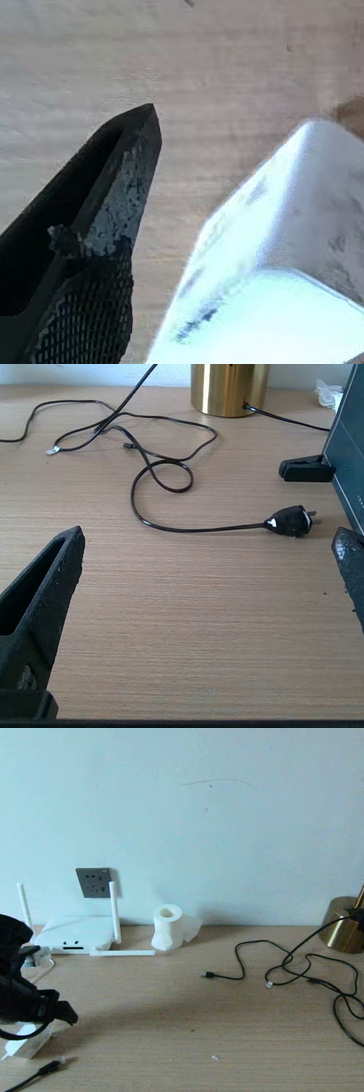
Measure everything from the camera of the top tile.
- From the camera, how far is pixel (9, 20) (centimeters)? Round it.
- 17 centimeters.
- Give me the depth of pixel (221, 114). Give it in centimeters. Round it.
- 17 centimeters.
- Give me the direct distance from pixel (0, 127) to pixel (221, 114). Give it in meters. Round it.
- 0.06 meters.
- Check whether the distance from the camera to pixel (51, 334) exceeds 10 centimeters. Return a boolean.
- False
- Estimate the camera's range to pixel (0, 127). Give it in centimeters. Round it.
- 19 centimeters.
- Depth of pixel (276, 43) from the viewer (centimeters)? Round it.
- 16 centimeters.
